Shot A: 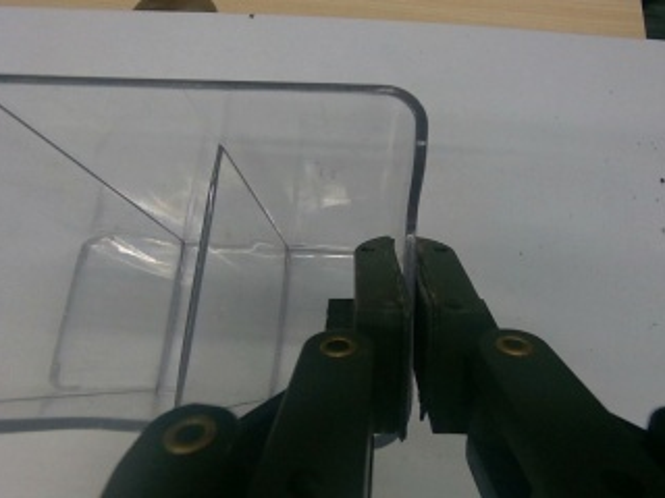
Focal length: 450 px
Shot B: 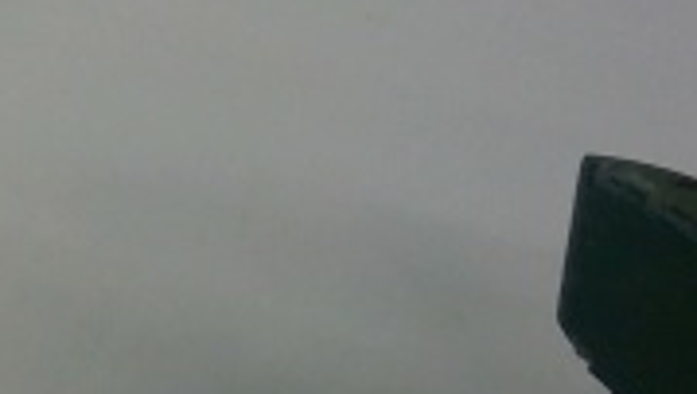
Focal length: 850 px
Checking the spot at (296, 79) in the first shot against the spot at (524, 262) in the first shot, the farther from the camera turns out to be the spot at (296, 79) in the first shot.
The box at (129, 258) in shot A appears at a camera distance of 20.2 centimetres.
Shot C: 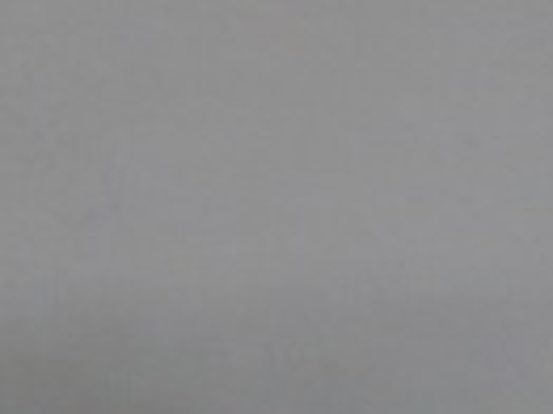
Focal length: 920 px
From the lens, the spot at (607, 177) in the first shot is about 17.6 centimetres away.
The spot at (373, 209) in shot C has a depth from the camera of 21.9 centimetres.
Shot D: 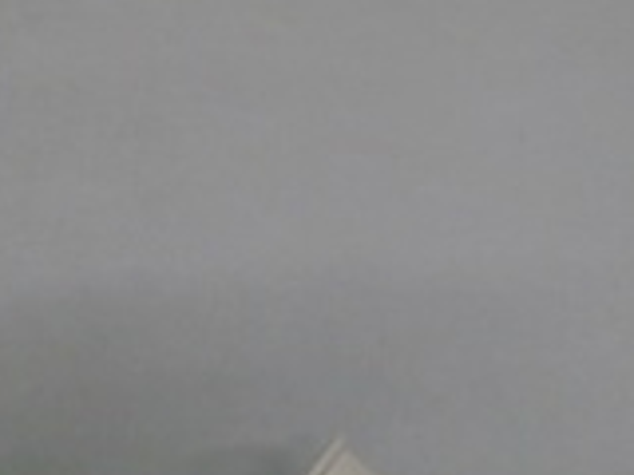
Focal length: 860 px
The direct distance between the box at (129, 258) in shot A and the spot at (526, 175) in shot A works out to 17.2 centimetres.
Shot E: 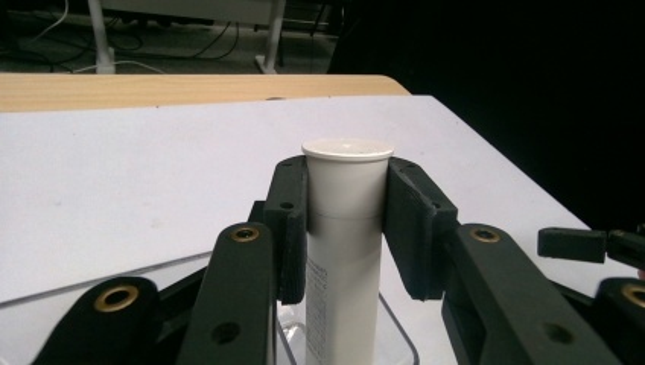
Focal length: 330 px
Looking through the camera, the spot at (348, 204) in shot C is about 21.9 centimetres away.
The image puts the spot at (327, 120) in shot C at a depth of 23.4 centimetres.
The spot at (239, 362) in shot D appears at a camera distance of 17.6 centimetres.
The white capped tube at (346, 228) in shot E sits 9.9 centimetres from the camera.
